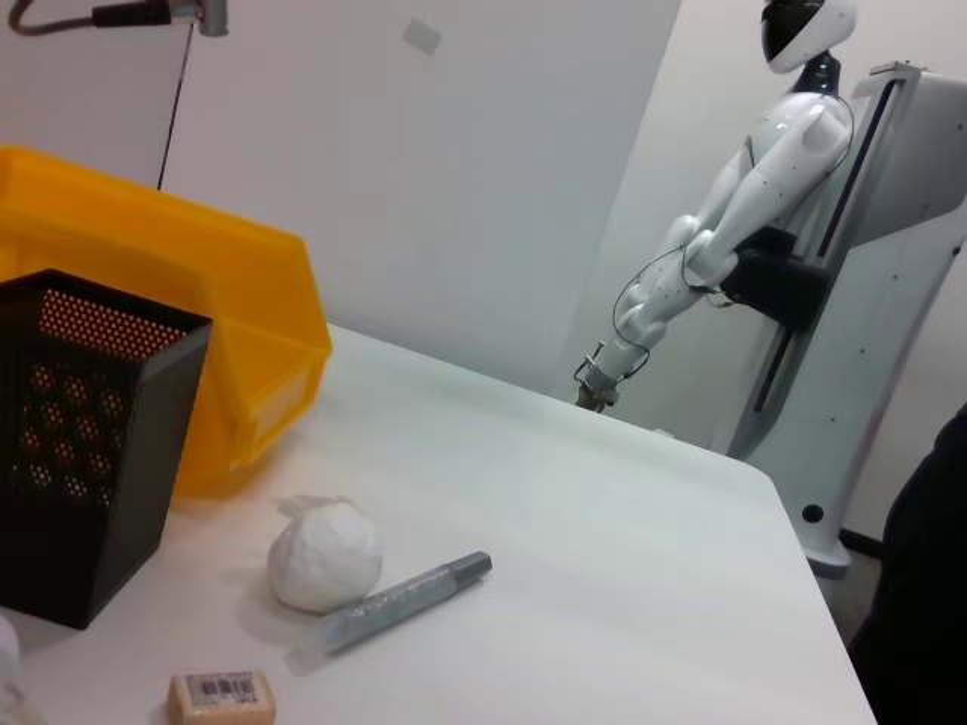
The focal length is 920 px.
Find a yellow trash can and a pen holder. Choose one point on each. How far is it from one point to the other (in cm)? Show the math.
Yellow trash can: at (198, 272), depth ≈ 41.1 cm
Pen holder: at (89, 438), depth ≈ 32.7 cm
Gap in the image plane ≈ 6.9 cm
Depth gap = 41.1 − 32.7 = 8.4 cm
Distance = √(gap in the image plane² + depth gap²) = √(6.9² + 8.4²) = 10.9 cm
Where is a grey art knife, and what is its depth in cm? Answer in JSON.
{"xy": [396, 603], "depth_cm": 40.7}
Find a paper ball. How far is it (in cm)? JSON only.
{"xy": [325, 555], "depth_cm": 38.4}
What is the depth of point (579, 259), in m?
0.837
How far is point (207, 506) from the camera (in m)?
0.461
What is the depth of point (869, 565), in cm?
262.0
